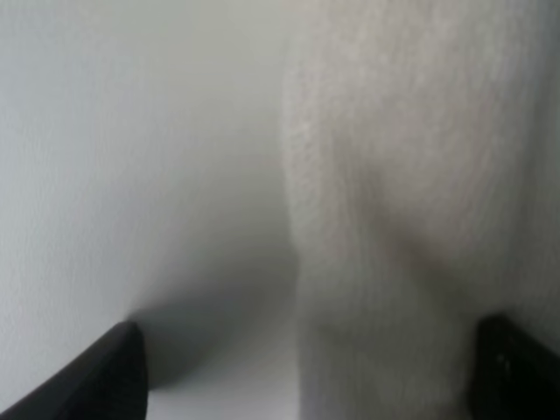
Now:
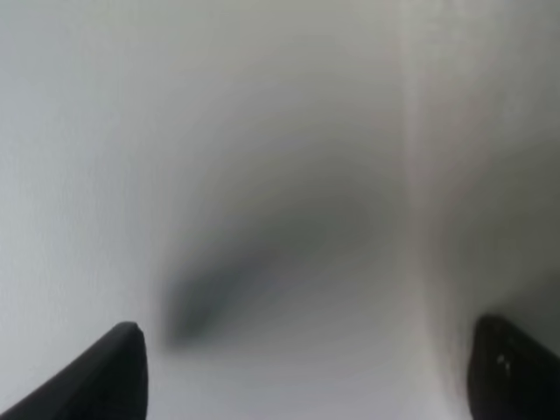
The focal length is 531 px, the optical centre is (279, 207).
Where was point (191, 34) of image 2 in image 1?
out of view
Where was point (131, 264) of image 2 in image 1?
[158, 207]
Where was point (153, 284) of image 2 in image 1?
[181, 233]
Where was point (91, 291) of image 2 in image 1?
[108, 234]
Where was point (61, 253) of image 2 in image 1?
[78, 186]
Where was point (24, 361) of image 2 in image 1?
[20, 308]
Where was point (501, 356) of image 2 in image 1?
on the gripper
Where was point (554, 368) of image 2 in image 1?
on the gripper
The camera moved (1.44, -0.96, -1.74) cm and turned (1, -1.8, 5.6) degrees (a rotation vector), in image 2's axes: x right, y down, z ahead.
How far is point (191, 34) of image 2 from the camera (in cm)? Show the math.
Same point in image 1: out of view, so can't triangulate
Estimated depth ≈ 11.7 cm
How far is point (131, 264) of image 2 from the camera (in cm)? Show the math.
Same point in image 1: (158, 207)
Lens distortion: small
With the camera's turn undone = (158, 207) rotated by (-1, 1.8, -5.6) degrees = (176, 227)
Disparity in x = 176 - 131 = 45 px
Pixels from centre = 176 - 279 = -103 px
Depth = (focal length * move right - pixels from centre * move ahead) / disparity = (531 * 1.44 - (-103) * (-1.74)) / 45 = (764.64 - 179.22) / 45 = 585.42 / 45 = 13.0 cm
